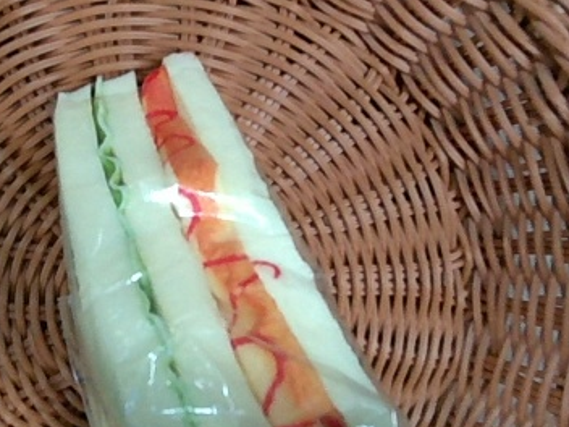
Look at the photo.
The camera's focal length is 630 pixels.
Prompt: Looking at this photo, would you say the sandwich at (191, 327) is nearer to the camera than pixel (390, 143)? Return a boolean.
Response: true

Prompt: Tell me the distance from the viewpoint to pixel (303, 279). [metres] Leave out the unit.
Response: 0.139

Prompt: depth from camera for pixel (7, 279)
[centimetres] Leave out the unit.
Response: 19.7

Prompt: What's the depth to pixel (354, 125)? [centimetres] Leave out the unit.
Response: 21.5

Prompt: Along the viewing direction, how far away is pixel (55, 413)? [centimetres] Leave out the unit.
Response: 20.9

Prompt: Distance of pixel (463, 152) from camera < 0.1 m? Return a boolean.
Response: false

